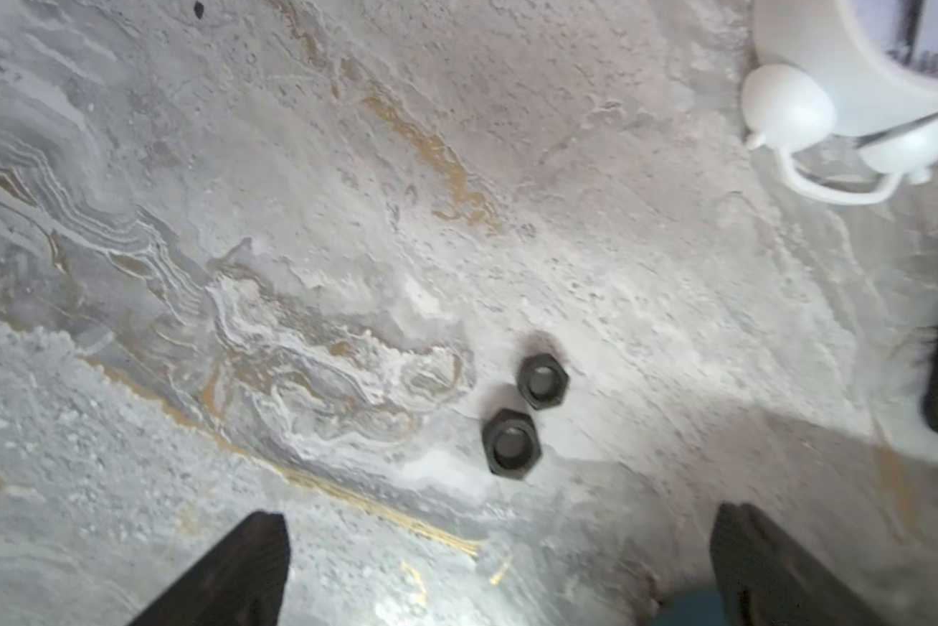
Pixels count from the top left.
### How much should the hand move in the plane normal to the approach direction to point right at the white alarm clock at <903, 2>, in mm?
It's 147 mm right and 84 mm up.

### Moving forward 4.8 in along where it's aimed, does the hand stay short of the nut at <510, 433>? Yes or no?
No

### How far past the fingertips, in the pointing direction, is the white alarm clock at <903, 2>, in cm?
That'd be 13.2 cm.

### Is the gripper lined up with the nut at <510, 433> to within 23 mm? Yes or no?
No

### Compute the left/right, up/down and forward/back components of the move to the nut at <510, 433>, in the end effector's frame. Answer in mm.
Shift 4 mm right, 52 mm down and 71 mm forward.

